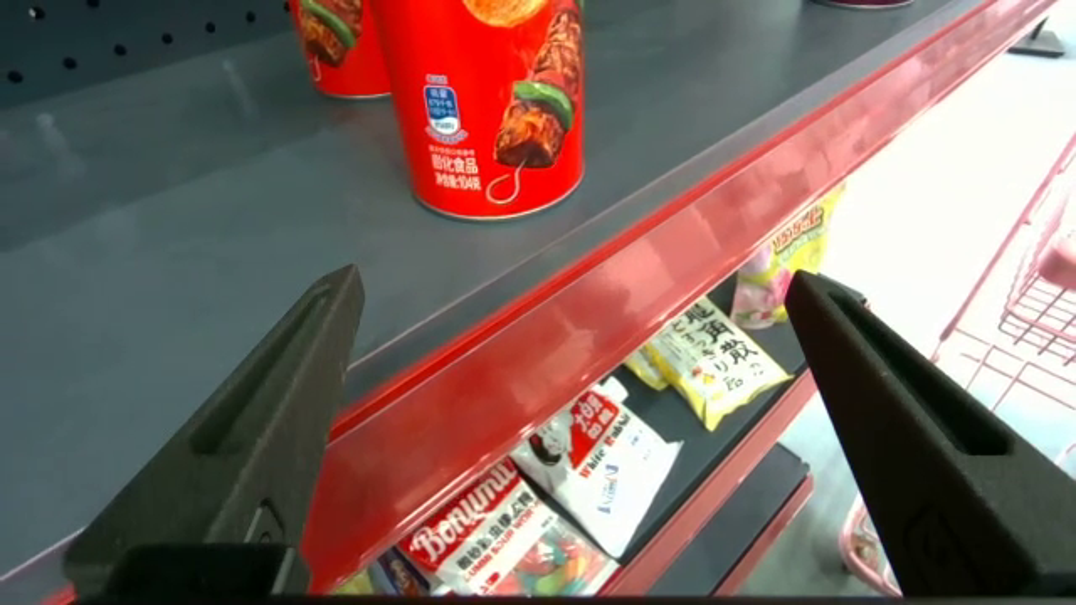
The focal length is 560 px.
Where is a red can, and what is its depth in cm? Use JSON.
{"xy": [488, 101], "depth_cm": 16.6}
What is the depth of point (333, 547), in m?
0.14
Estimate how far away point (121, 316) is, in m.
0.17
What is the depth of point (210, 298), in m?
0.18
